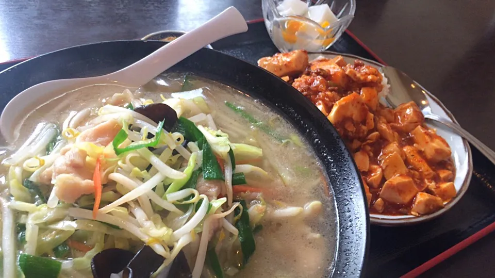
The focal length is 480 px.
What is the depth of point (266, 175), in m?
0.333
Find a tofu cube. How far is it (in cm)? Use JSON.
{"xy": [398, 190], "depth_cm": 36.8}
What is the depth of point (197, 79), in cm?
38.2
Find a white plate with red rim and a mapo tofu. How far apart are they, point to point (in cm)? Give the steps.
White plate with red rim: pixel (445, 133), depth: about 43.9 cm
Mapo tofu: pixel (376, 132), depth: about 40.7 cm
Offset in the image plane: about 7.1 cm
Depth offset = 43.9 - 40.7 = 3.2 cm
Total distance = sqrt(offset in the image plane^2 + depth offset^2) = sqrt(7.1^2 + 3.2^2) = 7.8 cm
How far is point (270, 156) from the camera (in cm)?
35.5
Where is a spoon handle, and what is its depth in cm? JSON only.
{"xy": [181, 48], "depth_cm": 36.3}
